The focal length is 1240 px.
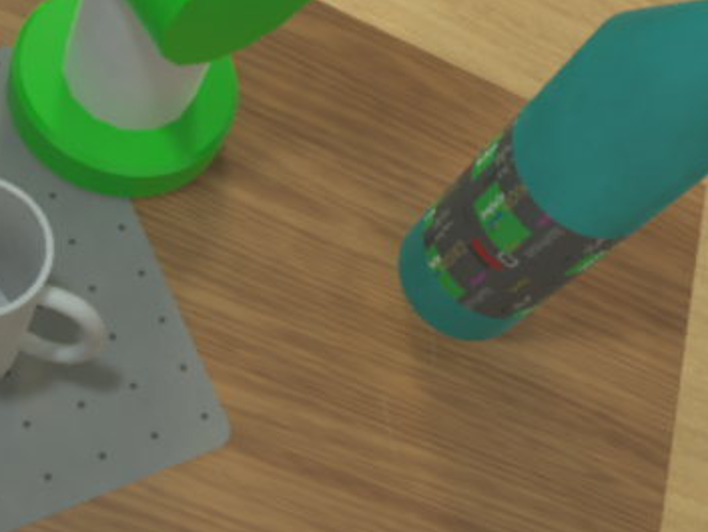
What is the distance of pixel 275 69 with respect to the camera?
790 millimetres

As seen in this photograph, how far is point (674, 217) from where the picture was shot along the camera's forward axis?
2.825 feet

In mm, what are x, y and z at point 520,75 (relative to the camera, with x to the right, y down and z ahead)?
(249, -285, 1842)

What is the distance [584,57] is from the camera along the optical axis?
0.574 metres

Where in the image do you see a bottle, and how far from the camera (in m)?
[594,155], 0.577 m

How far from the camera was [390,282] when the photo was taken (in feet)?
2.488

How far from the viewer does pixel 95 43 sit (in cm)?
64.1

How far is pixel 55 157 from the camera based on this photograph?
68.9cm

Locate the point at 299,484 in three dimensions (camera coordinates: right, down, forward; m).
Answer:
(-0.029, 0.119, 0.687)

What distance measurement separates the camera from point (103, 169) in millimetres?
684

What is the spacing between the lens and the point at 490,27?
185.8cm
